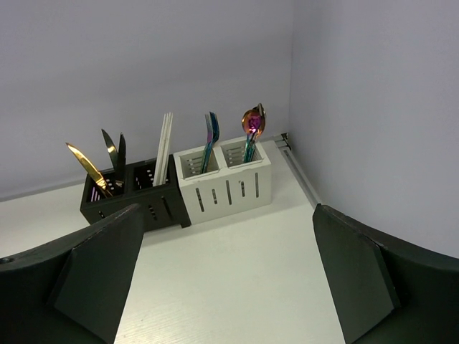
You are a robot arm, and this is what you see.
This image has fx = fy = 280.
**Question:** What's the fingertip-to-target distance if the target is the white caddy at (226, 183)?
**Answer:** 417 mm

